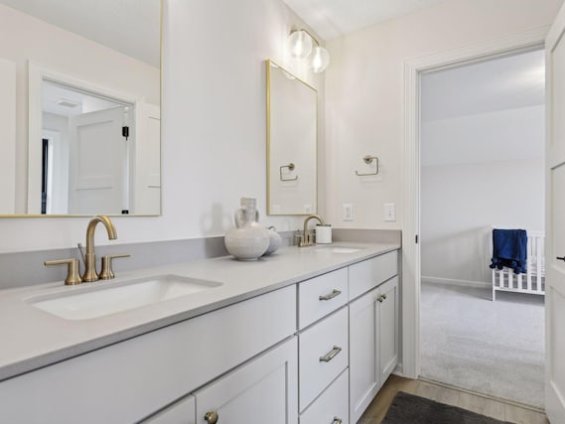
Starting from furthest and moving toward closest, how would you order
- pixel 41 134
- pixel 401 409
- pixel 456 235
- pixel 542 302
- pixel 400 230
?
pixel 456 235 → pixel 542 302 → pixel 400 230 → pixel 401 409 → pixel 41 134

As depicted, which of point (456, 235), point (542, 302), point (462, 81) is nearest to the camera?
point (462, 81)

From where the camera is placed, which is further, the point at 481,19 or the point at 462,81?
the point at 462,81

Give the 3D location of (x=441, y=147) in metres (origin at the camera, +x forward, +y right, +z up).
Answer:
(4.86, 2.21, 0.90)

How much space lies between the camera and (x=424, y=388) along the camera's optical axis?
83.4 inches

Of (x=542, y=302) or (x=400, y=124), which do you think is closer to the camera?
(x=400, y=124)

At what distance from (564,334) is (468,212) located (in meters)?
3.66

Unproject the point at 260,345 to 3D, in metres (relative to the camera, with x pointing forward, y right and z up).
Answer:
(0.98, -0.06, -0.38)

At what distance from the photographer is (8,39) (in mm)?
944

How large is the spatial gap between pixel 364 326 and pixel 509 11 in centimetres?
196

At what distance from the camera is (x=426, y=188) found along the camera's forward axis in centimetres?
532

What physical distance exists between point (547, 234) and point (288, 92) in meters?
1.64

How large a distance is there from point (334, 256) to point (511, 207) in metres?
4.16

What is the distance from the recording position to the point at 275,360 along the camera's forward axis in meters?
1.03

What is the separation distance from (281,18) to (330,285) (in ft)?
5.61

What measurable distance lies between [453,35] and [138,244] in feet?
7.32

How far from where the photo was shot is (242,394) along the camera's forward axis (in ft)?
2.97

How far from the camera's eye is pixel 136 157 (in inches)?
50.2

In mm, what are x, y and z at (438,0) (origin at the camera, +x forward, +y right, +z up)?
(2200, 983, 1337)

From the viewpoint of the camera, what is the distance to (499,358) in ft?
8.34

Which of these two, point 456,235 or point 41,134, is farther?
point 456,235

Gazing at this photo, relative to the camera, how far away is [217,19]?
1.66m

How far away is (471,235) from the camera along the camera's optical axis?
4.93m
